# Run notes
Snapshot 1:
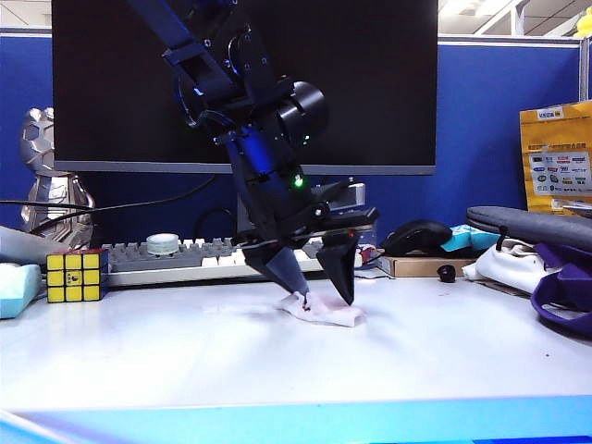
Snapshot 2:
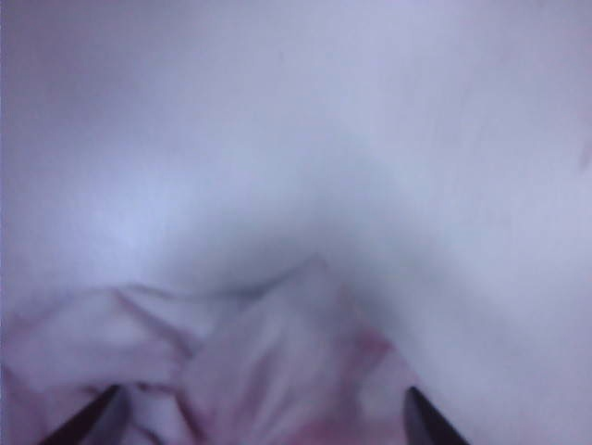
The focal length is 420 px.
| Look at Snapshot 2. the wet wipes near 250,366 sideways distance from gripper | 0.5 centimetres to the left. |
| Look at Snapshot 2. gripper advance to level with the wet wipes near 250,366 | 1.6 centimetres. |
